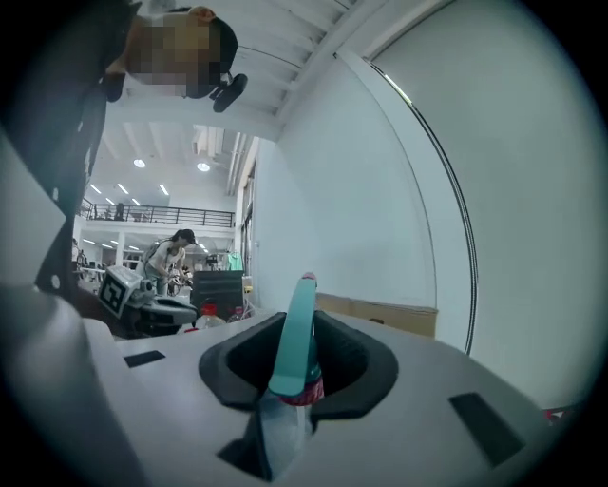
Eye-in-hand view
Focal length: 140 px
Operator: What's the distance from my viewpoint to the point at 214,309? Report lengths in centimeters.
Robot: 105.2 cm
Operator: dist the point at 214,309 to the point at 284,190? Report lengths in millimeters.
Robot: 1238 mm
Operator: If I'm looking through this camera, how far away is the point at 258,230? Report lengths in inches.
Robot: 83.1 in
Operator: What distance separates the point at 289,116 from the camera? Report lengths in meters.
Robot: 1.334 m
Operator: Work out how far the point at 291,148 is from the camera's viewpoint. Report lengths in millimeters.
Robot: 1250 mm
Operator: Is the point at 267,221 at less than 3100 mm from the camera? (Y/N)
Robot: Y
